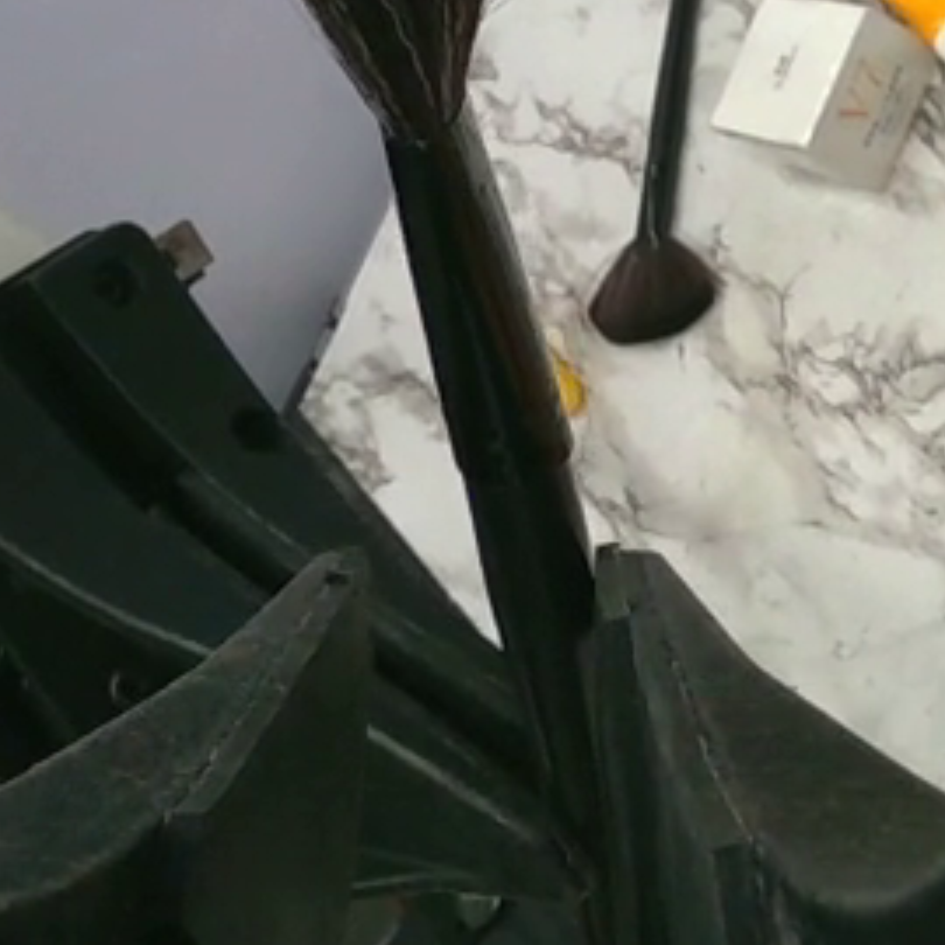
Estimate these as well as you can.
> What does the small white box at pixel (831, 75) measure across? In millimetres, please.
69 millimetres
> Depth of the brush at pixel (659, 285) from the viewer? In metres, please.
0.597 metres
